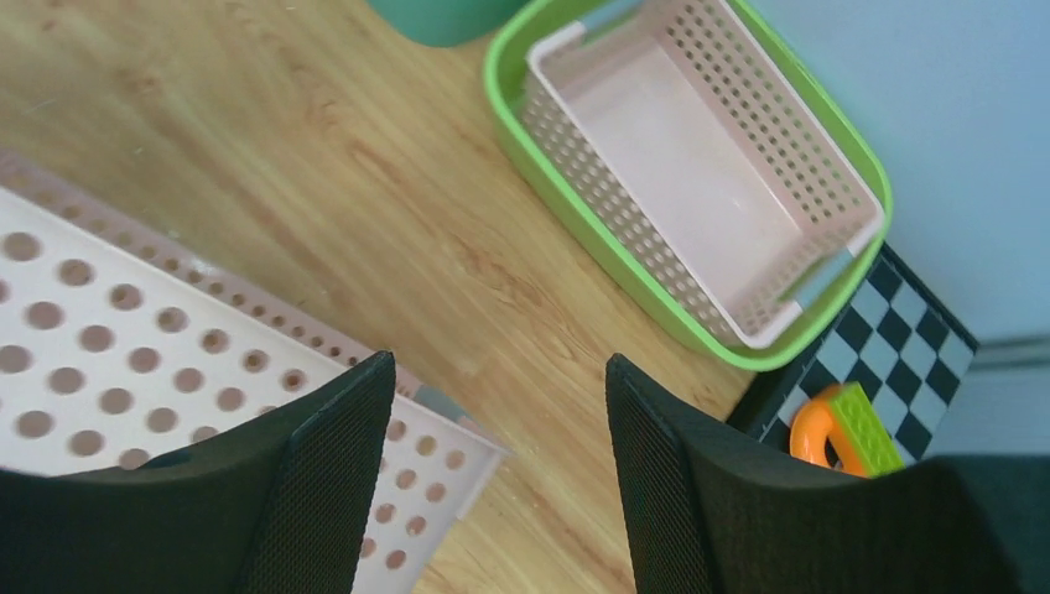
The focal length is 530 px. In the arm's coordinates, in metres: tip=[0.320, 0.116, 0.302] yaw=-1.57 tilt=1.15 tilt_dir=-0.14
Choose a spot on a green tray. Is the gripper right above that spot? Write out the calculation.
Green tray: at (643, 285)
Spot straight below the gripper: (406, 411)
Gap right in the image ≈ 0.165 m
Gap up in the image ≈ 0.093 m
Image right, in the arm's axes = (cos(yaw), sin(yaw)) = (cos(-1.57), sin(-1.57)) = (0.001, -1.000)
Image up, in the arm's axes = (-sin(yaw), cos(yaw)) = (1.000, 0.001)
Move = gap right · image right + gap up · image up = 0.165 · (0.001, -1.000) + 0.093 · (1.000, 0.001) = (0.093, -0.165) m
New position = tip + move = (0.320, 0.116) + (0.093, -0.165) = (0.413, -0.049) m
Distance to move = √(0.093² + (-0.165)²) = 0.189 m
Lined up (within 0.02 m)? 0.189 ≥ 0.02, so no
